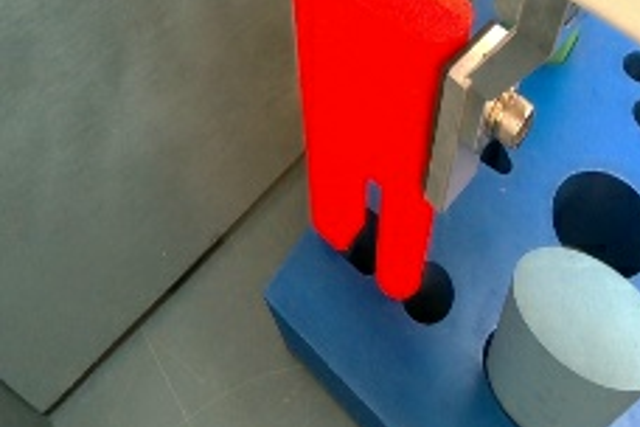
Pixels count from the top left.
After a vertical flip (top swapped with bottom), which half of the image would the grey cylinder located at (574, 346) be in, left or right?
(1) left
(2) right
(2) right
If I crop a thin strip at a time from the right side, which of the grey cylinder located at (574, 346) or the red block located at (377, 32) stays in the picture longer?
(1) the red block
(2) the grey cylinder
(1) the red block
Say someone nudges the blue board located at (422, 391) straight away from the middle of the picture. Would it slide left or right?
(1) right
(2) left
(1) right
